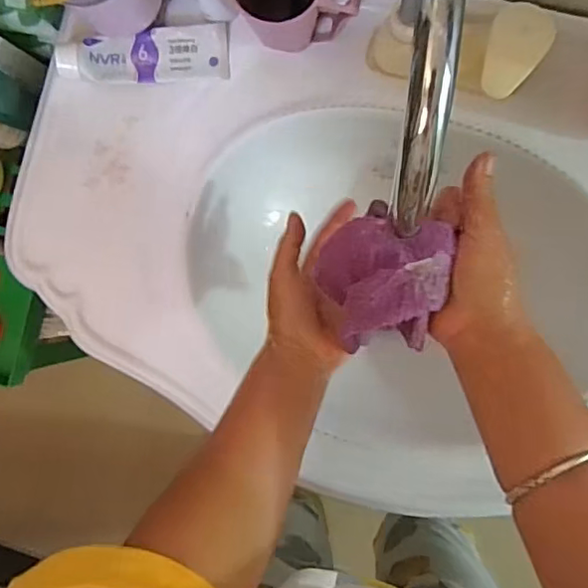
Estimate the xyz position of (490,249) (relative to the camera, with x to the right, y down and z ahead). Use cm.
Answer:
(12.2, -2.9, 36.5)

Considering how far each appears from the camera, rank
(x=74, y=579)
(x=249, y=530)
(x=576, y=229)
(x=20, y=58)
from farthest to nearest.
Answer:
1. (x=20, y=58)
2. (x=576, y=229)
3. (x=249, y=530)
4. (x=74, y=579)

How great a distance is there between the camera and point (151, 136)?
57.0 centimetres

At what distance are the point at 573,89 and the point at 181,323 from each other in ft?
1.411

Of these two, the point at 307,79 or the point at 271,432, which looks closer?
the point at 271,432

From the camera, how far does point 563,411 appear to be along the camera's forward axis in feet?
1.152

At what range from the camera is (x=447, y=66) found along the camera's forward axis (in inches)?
10.31

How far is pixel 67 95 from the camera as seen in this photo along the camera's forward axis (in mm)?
556

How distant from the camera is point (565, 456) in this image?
34.4 cm

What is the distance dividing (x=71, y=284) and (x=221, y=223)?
164 mm

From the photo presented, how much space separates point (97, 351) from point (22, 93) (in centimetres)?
28.2

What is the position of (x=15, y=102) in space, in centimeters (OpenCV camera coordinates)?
(-29.0, -20.0, 58.2)

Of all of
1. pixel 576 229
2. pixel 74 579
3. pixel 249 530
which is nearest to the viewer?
pixel 74 579

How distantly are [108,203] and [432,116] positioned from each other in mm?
392

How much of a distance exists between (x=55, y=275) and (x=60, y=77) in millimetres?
196

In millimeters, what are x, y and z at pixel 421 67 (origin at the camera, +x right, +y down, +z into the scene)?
(59, -105, 264)

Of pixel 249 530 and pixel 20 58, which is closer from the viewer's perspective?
pixel 249 530

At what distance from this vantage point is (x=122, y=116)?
565 mm

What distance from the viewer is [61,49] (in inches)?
21.55

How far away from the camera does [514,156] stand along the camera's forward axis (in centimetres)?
53.9

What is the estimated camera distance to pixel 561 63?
0.529 metres

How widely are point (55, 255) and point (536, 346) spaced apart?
0.445 metres

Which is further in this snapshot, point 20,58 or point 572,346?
point 20,58
